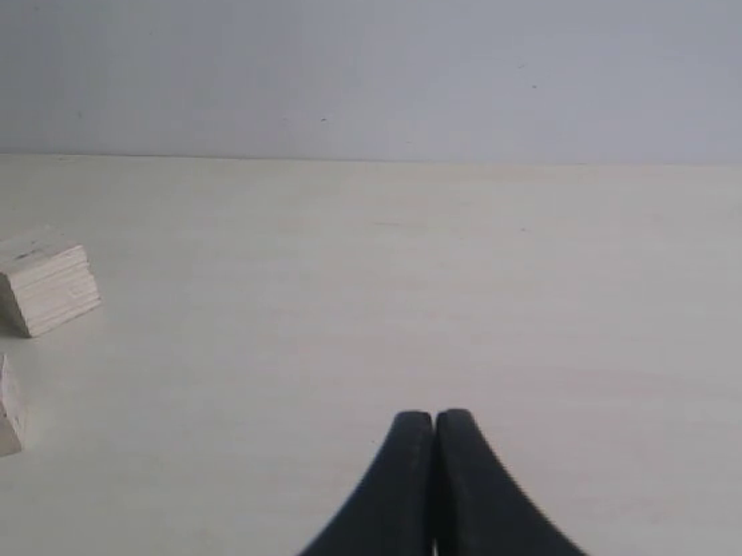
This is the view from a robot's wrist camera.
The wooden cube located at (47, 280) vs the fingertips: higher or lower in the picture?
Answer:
higher
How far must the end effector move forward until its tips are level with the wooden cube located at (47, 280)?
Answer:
approx. 30.1 cm
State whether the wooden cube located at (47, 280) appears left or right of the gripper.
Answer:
left
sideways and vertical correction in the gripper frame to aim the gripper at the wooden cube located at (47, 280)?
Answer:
24.1 cm left, 7.8 cm down
